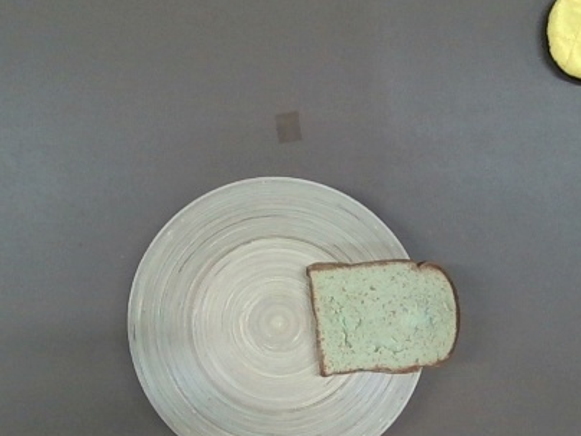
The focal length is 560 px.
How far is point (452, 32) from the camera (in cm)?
55.3
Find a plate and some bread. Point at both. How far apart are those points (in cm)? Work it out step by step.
Plate: at (220, 324), depth ≈ 58.9 cm
Bread: at (387, 315), depth ≈ 54.0 cm
Gap across the image ≈ 16.9 cm
Depth gap = 58.9 - 54.0 = 4.9 cm
Total distance = √(gap across the image² + depth gap²) = √(16.9² + 4.9²) = 17.6 cm
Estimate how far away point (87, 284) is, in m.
0.600
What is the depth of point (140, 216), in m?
0.590
